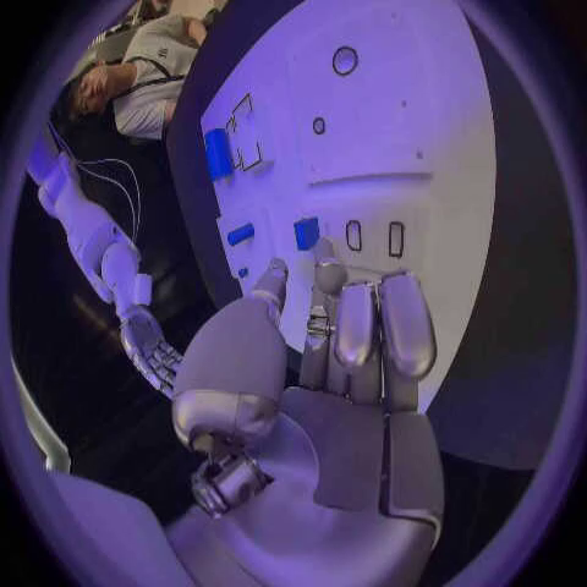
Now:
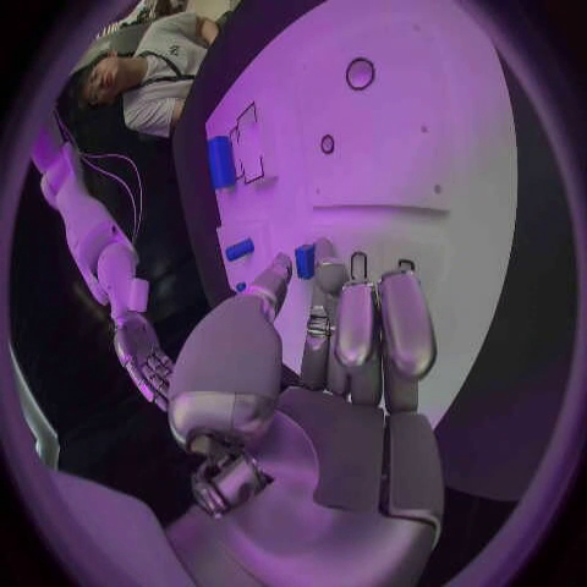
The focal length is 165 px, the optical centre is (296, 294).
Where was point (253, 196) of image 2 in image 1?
[252, 182]
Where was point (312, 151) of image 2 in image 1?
[305, 133]
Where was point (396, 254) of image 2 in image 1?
[387, 219]
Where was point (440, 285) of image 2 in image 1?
[430, 244]
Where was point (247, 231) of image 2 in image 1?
[247, 216]
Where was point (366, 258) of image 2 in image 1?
[360, 226]
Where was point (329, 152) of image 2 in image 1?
[321, 132]
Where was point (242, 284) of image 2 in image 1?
[244, 269]
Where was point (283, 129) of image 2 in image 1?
[277, 116]
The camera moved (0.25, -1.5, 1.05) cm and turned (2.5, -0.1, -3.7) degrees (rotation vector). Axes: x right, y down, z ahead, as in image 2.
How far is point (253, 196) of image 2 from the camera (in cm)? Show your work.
Same point in image 1: (252, 182)
Lens distortion: too large to triangulate
Depth by eye ≈ 19.8 cm
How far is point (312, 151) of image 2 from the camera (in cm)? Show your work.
Same point in image 1: (305, 133)
Lens distortion: too large to triangulate
Depth by eye ≈ 11.7 cm
